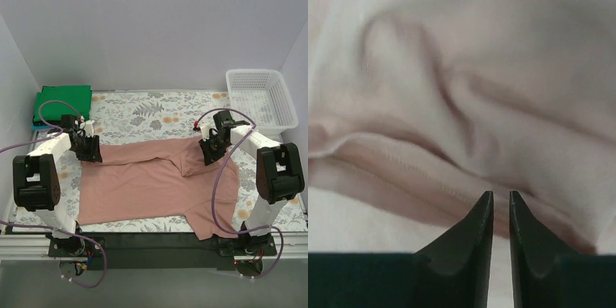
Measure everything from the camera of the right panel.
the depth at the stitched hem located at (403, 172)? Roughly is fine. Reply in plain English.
The stitched hem located at (403, 172) lies at roughly 7 in from the camera.

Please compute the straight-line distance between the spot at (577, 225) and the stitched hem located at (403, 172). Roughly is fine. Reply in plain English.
The estimated distance from the stitched hem located at (403, 172) to the spot at (577, 225) is 4 in.

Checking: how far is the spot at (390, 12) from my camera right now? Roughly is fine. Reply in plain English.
Relative to the camera, the spot at (390, 12) sits at a depth of 5 in.

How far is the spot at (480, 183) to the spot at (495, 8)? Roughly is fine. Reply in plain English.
The direct distance between the spot at (480, 183) and the spot at (495, 8) works out to 3 in.

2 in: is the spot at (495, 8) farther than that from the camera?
Yes

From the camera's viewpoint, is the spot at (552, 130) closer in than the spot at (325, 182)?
Yes

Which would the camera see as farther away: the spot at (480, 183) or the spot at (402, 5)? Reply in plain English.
In this photo, of the spot at (480, 183) and the spot at (402, 5), the more distant one is the spot at (480, 183).

